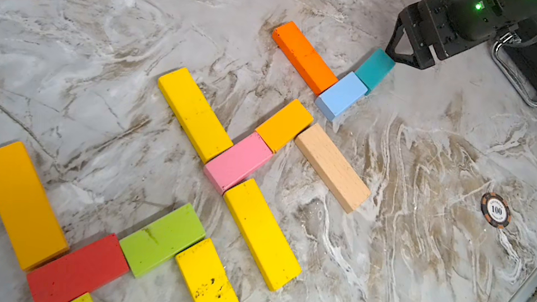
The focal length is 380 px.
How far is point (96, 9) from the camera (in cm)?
38.3
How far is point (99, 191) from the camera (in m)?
0.313
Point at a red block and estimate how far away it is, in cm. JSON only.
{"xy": [94, 265], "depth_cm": 27.8}
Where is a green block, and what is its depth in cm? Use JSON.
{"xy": [150, 246], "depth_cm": 29.8}
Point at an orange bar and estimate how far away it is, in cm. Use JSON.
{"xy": [302, 56], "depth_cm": 43.0}
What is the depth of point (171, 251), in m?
0.300
